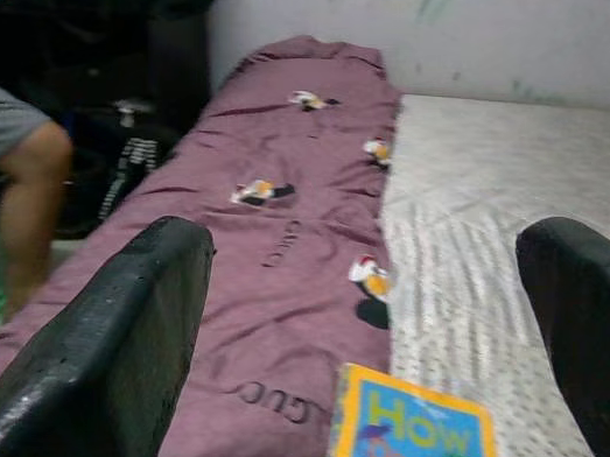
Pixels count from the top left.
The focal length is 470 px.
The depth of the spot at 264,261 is 68.6 centimetres.
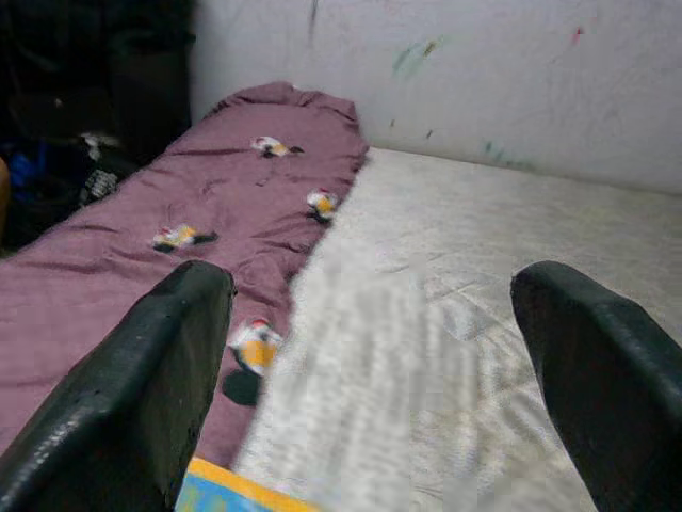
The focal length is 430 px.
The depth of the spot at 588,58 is 115.7 centimetres.
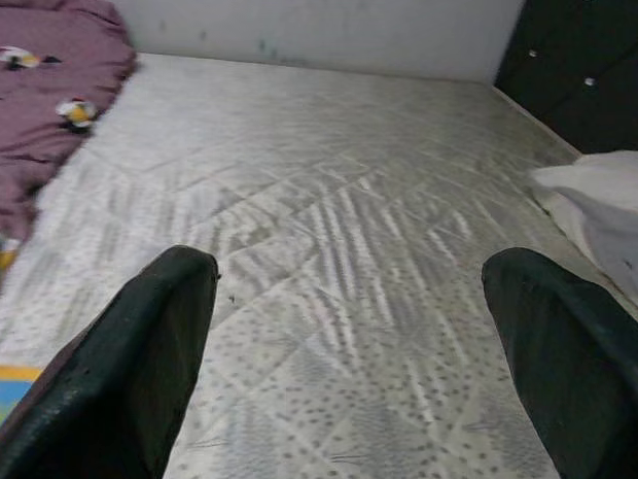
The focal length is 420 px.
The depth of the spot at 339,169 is 88.1 centimetres.
